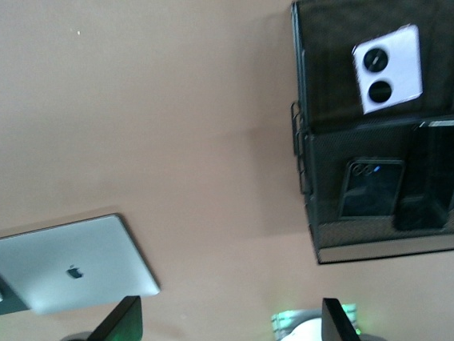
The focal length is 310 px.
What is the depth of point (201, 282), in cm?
67.1
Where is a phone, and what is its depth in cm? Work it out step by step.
Position in the image: (371, 184)
Edge pixels: (342, 188), (399, 188)
Size in pixels = 399 − 342 = 57 px
True size ≈ 7.5 cm
Depth = focal length × true size / size in pixels = 310 × 7.5 / 57 = 40.8 cm
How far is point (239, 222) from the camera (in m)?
0.592
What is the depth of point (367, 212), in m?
0.422
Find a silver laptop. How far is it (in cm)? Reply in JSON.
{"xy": [85, 263], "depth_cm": 63.3}
